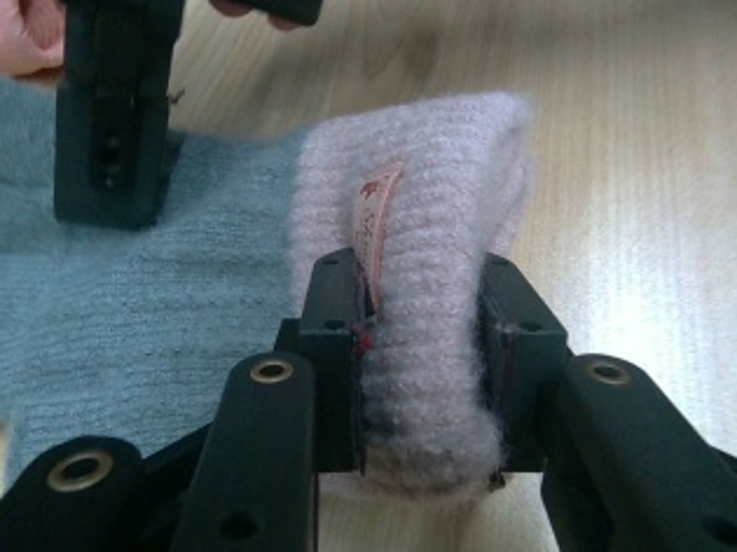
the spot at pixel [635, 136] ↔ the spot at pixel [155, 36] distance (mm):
131
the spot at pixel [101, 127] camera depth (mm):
119
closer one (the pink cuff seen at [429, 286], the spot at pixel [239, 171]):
pink cuff seen at [429, 286]
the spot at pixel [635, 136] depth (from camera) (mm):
148
